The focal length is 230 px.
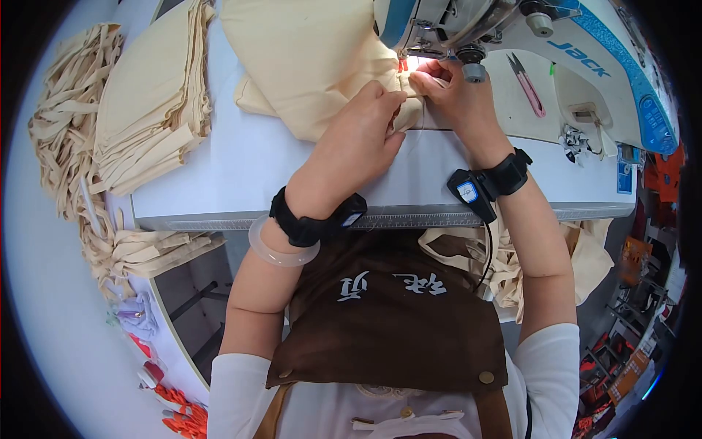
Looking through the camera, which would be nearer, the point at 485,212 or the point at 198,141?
the point at 485,212

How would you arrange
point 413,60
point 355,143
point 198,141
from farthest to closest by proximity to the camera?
point 198,141 > point 413,60 > point 355,143

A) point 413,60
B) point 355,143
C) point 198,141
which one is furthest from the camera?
point 198,141

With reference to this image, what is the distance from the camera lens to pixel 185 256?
462 mm

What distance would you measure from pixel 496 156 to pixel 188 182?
41.7 centimetres

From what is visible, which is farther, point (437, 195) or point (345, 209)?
point (437, 195)

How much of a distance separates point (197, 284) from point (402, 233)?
1.411 metres

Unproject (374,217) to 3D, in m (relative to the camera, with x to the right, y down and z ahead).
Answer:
(0.031, 0.002, 0.283)

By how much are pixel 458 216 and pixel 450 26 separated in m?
0.230

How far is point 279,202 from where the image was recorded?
0.621ft

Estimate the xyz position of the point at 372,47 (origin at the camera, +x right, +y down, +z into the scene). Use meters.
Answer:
(0.025, -0.193, 0.203)

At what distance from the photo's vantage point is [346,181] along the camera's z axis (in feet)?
0.596

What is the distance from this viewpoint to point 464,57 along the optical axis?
122mm

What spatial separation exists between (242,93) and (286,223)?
0.591ft

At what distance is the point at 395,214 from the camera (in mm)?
279

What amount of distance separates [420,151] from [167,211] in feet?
1.371

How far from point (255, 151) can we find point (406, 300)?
10.37 inches

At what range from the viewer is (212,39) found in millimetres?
233

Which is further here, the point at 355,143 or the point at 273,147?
the point at 273,147

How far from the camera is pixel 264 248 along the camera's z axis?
22.1cm

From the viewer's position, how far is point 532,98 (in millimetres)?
208

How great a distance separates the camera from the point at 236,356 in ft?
0.610

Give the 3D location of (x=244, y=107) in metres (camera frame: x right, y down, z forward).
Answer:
(-0.133, -0.137, 0.237)
